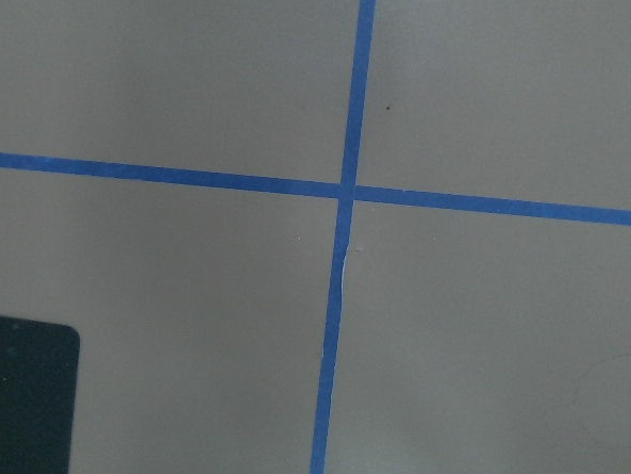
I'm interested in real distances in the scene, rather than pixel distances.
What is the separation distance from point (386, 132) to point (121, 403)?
262 mm

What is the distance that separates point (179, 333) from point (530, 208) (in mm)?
253

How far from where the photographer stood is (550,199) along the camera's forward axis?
32.8 centimetres

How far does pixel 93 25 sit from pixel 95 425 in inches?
10.78

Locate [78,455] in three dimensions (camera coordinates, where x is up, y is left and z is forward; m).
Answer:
(-0.157, 0.170, 0.350)

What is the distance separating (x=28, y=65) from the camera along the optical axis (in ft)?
1.039

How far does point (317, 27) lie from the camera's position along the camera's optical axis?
0.314m

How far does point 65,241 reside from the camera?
331 millimetres

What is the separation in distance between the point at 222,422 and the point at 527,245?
24.3 cm

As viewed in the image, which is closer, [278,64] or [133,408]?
[278,64]

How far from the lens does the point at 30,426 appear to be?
347 millimetres

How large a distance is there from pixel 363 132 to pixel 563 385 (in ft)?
0.731

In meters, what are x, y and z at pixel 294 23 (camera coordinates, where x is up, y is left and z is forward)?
(0.137, 0.014, 0.314)

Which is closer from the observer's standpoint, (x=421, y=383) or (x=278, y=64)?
(x=278, y=64)

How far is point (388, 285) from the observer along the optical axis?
1.099ft

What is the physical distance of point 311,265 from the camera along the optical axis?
33.3cm

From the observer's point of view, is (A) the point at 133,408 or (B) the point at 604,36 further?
(A) the point at 133,408

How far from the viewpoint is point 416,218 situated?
32.9 centimetres

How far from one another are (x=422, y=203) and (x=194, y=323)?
0.577 feet

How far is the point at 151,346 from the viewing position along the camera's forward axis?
0.340 m

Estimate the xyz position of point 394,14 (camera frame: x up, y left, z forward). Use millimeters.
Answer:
(142, -50, 313)
